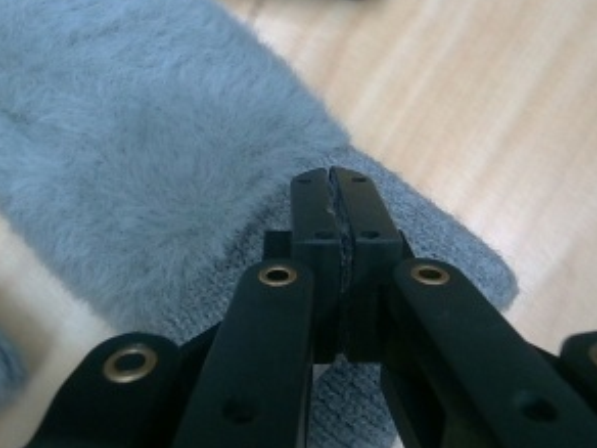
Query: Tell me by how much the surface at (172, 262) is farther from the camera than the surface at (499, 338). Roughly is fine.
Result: 6 centimeters.
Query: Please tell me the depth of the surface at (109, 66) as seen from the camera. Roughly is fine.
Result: 14 centimeters.
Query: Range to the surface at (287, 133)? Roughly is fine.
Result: 14 centimeters.
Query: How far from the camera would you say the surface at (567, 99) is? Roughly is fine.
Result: 17 centimeters.
